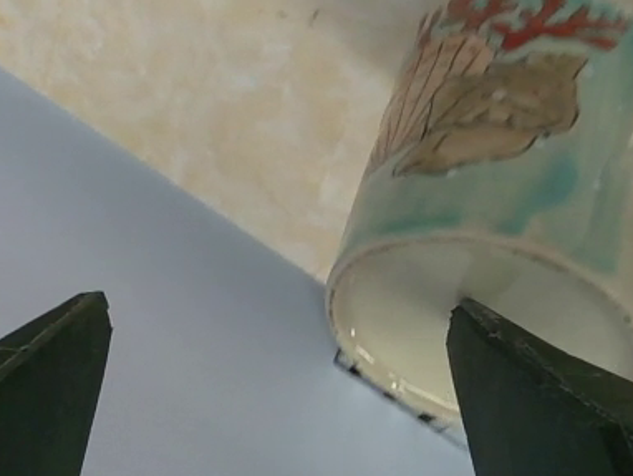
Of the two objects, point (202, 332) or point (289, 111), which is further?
point (202, 332)

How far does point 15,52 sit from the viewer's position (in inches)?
13.12

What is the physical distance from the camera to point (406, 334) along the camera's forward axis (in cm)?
15.6

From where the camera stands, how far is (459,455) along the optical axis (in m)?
0.450

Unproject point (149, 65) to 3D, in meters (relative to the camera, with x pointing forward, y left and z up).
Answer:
(0.308, 0.081, 0.083)

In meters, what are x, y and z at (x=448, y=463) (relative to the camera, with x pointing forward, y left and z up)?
(0.443, -0.088, -0.152)

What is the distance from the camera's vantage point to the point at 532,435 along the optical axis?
4.06 inches

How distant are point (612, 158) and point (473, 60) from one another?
0.043 metres

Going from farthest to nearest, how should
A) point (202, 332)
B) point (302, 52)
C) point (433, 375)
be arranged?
1. point (202, 332)
2. point (302, 52)
3. point (433, 375)

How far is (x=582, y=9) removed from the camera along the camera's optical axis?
17.2 cm

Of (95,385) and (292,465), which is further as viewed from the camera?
(292,465)

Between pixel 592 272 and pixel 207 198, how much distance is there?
0.876 feet

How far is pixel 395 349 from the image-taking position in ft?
0.531

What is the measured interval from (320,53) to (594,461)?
218 mm

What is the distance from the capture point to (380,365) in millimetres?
169

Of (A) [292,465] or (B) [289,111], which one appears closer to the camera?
(B) [289,111]

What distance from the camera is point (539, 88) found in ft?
0.505

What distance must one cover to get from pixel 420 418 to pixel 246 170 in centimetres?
22.1

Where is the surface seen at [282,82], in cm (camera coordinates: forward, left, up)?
(28.9, 1.6, 7.0)

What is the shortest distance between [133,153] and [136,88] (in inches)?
1.93

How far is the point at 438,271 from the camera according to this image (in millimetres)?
139

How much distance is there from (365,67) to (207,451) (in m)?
0.233

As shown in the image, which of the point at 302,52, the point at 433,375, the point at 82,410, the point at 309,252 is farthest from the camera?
the point at 309,252
